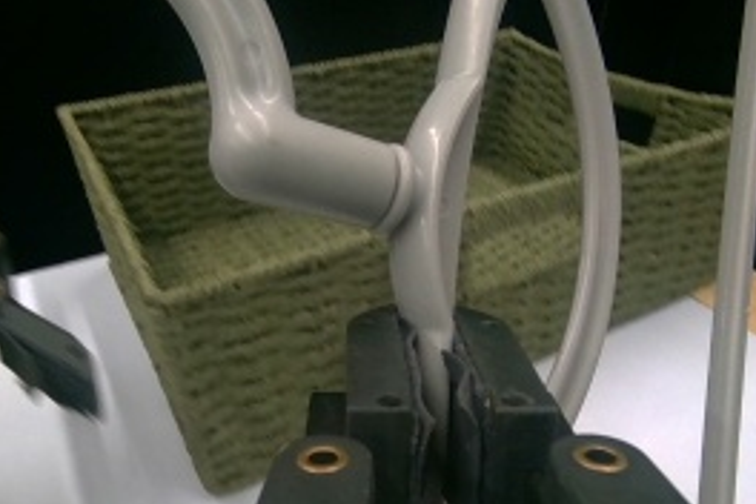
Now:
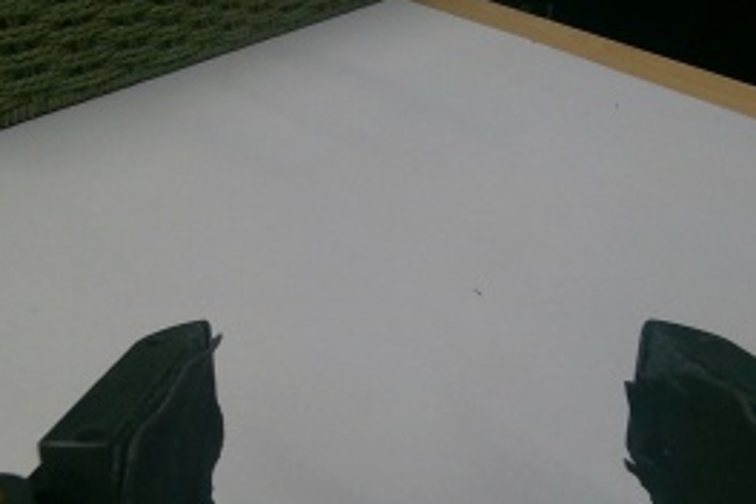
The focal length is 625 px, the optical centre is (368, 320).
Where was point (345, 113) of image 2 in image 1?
out of view
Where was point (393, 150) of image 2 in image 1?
out of view
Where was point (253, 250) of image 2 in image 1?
out of view
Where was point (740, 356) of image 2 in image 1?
on the gripper
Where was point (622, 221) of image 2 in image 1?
out of view
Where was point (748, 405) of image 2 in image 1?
on the gripper
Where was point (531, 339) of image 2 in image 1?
out of view
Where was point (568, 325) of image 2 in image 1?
out of view
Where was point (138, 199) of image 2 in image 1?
out of view
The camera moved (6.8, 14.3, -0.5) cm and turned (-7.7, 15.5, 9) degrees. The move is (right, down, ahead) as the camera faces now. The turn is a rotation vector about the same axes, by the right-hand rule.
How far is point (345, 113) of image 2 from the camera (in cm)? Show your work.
In image 1: out of view, so can't triangulate
Depth ≈ 33.6 cm
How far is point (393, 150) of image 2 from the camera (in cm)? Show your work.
In image 1: out of view, so can't triangulate
Depth ≈ 30.9 cm
